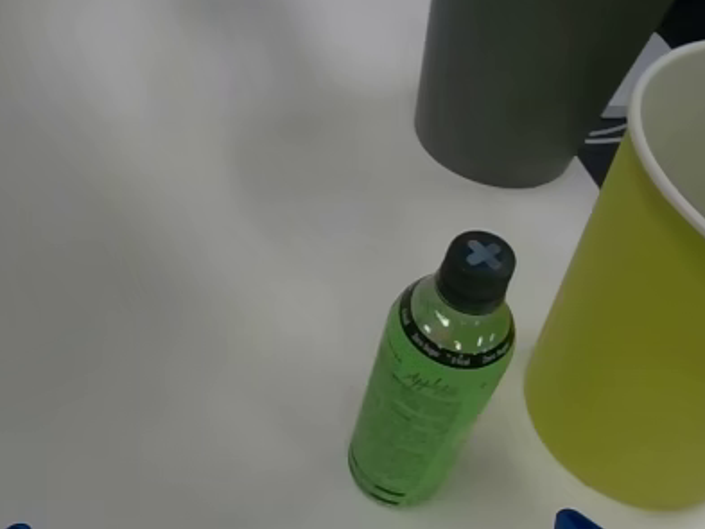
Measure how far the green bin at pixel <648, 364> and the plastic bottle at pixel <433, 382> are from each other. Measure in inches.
4.9 in.
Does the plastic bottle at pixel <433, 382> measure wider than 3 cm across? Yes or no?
Yes.
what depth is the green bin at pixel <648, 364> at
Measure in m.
0.366 m.
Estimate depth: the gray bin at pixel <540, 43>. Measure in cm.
51.5 cm.
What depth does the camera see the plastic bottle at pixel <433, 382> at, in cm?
33.3 cm.
